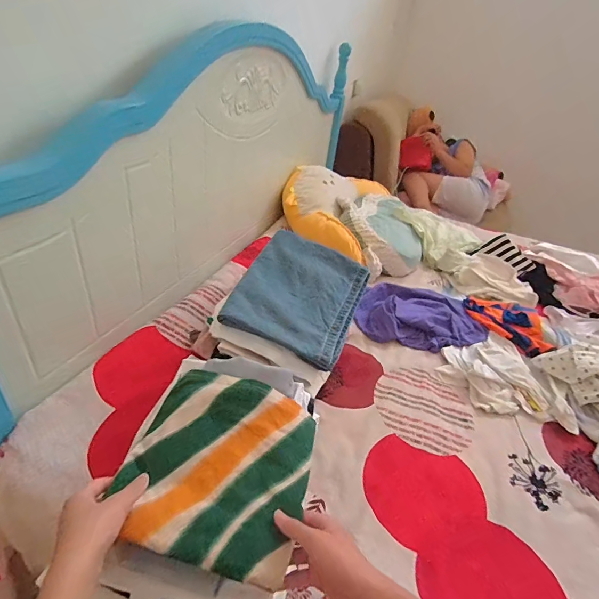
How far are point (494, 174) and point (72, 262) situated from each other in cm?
258.6

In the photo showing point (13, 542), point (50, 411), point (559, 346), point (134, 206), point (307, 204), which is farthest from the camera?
point (307, 204)

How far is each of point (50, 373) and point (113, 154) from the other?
16.29 inches

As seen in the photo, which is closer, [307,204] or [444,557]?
[444,557]

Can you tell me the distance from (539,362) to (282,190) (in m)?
1.015

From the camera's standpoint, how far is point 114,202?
70.4cm

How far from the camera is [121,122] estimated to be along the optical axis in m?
0.676

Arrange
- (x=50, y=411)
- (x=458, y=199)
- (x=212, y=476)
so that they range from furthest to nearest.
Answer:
(x=458, y=199)
(x=50, y=411)
(x=212, y=476)

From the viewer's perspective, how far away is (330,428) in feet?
2.506

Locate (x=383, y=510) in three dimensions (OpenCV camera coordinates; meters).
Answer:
(0.146, 0.368, 0.651)

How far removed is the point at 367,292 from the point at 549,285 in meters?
0.684

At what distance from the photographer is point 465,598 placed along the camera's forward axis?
22.07 inches

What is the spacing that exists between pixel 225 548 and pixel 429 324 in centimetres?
80.9

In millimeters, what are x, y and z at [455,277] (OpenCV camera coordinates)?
(553, -78, 1318)

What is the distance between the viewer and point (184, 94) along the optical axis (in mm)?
770

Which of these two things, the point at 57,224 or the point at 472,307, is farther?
the point at 472,307

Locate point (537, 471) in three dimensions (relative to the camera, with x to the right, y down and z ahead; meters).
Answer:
(0.476, 0.345, 0.747)

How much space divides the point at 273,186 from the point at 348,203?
0.290m

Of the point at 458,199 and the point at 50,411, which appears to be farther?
the point at 458,199

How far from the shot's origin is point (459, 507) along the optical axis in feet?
2.193

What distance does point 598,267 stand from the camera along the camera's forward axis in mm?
1413

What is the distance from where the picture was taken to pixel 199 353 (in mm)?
810

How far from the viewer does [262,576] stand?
0.420m
